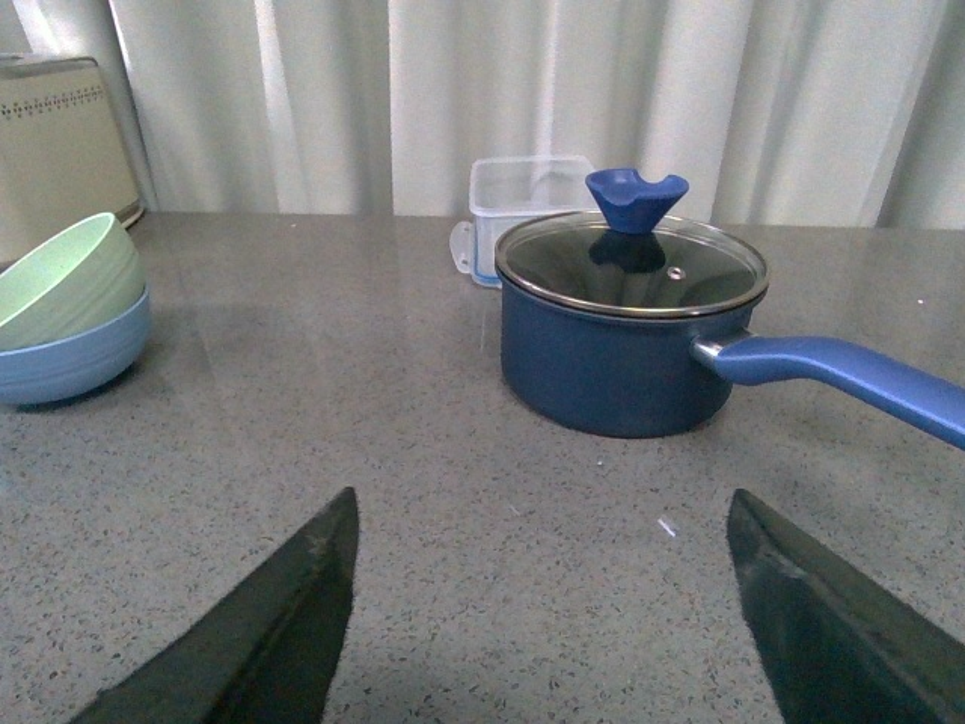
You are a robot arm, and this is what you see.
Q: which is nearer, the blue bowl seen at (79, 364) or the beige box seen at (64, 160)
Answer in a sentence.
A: It's the blue bowl.
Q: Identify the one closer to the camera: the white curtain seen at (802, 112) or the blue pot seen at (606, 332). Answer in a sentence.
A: The blue pot is the nearer one.
